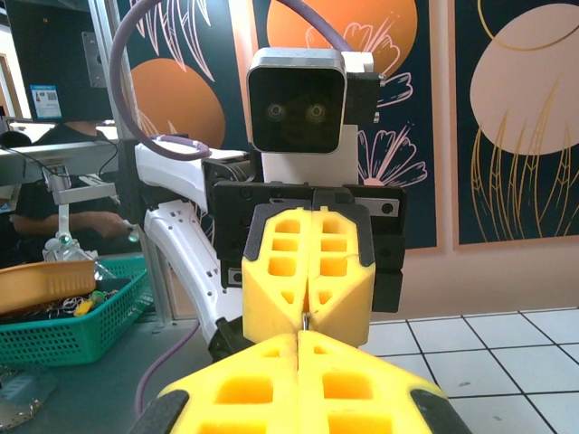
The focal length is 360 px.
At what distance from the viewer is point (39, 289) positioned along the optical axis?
60.6 centimetres

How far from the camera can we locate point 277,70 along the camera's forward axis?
151mm

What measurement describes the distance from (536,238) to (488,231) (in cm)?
9.3

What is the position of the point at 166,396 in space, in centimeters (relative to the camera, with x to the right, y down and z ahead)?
(-2.2, 3.1, 6.3)

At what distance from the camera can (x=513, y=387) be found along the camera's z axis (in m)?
0.47

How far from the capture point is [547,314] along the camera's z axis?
0.62 m

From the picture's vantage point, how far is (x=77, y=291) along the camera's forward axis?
68.7cm

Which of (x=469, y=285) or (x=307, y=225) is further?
(x=469, y=285)

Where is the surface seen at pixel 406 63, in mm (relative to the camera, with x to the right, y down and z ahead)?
(211, -282, 638)

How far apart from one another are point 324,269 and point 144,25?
714 millimetres

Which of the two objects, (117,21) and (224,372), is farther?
(117,21)

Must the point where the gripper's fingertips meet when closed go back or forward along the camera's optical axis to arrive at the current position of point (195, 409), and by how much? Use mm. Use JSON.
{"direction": "back", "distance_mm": 34}

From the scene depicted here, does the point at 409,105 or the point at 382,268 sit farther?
the point at 409,105

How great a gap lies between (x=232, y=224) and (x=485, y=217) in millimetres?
649

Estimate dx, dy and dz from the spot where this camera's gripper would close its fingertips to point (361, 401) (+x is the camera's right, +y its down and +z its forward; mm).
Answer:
(10, -4, -33)

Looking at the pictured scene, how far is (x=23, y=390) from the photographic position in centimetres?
58.0

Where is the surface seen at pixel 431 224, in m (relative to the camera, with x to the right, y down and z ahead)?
(0.281, 0.008, 0.701)

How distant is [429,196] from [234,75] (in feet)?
1.44

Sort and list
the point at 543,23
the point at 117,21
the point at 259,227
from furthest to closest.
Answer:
the point at 117,21 → the point at 543,23 → the point at 259,227

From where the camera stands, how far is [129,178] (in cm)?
46.2

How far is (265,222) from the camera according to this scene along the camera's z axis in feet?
0.50

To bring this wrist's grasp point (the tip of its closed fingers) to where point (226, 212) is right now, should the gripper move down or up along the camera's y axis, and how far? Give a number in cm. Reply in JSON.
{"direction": "up", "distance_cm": 3.8}

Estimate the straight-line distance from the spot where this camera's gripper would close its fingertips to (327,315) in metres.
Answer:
0.02

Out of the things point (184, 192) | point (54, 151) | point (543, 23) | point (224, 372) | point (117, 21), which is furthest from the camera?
point (54, 151)

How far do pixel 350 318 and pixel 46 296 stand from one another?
67.4cm

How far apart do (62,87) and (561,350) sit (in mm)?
1035

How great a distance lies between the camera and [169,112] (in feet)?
2.29
